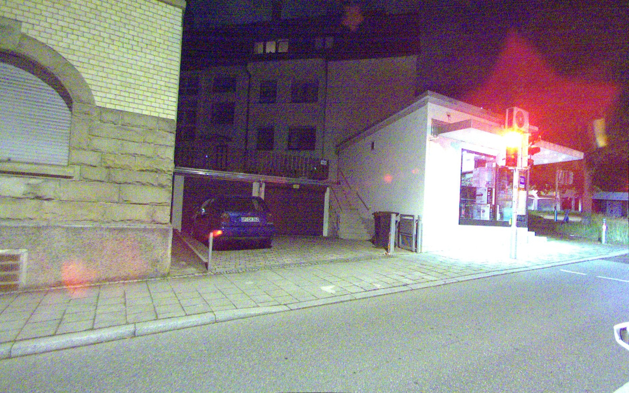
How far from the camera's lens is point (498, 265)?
7.39m

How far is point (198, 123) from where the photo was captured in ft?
64.4

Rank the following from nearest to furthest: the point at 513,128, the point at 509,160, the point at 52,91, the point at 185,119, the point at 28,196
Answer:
1. the point at 28,196
2. the point at 52,91
3. the point at 509,160
4. the point at 513,128
5. the point at 185,119

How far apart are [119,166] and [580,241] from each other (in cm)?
1421

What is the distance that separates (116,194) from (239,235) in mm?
3261

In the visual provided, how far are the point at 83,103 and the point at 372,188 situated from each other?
30.3 ft

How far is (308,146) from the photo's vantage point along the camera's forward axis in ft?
61.0

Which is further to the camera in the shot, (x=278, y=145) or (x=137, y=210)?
(x=278, y=145)

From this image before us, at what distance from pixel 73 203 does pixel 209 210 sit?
3.48m

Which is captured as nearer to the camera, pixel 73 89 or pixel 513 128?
pixel 73 89

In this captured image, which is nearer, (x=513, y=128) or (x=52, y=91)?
(x=52, y=91)

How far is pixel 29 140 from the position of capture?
4.85 meters

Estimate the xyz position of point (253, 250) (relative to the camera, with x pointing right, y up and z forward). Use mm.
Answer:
(-1600, -1246, 8141)

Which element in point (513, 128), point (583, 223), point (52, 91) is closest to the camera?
point (52, 91)

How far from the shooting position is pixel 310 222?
13.6 meters

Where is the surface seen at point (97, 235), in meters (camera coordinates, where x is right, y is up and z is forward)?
(-3.46, -0.56, 5.08)

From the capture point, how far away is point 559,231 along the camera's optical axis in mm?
14944

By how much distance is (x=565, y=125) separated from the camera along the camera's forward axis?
16.9 metres

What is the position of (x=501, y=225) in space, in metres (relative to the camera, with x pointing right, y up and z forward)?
(6.23, -0.87, 10.88)

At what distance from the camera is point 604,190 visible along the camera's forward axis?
151 ft

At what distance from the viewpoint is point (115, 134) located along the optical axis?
17.0 ft

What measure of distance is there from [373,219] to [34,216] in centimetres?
791

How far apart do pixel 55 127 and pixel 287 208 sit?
29.3 ft
